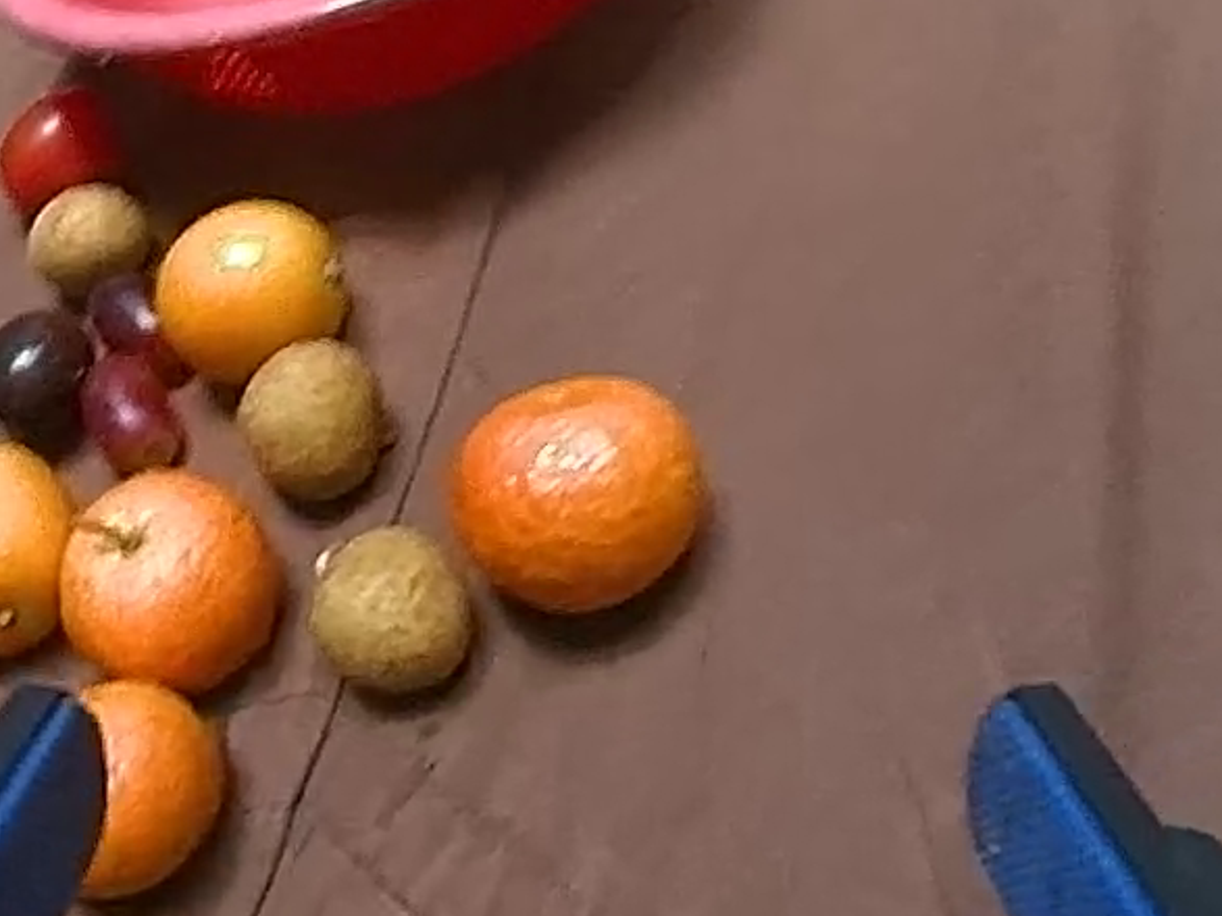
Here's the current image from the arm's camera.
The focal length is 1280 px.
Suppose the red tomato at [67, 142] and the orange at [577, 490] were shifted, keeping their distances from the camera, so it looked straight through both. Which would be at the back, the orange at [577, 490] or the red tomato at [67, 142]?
The red tomato.
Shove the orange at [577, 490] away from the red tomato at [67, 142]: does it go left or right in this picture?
Right.
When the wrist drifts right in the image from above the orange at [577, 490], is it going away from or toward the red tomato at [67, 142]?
Away from.
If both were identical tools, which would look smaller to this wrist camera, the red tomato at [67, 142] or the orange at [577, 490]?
The red tomato.
